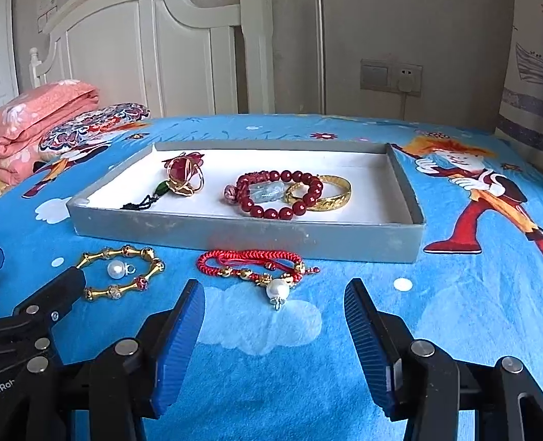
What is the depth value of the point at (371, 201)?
Close to 0.282 m.
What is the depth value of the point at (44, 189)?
Close to 0.365 m.
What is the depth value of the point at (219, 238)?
Close to 0.224 m.
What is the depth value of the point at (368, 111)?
Close to 0.853 m.
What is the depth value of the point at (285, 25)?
Close to 0.816 m.
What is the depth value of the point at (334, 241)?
Close to 0.208 m.
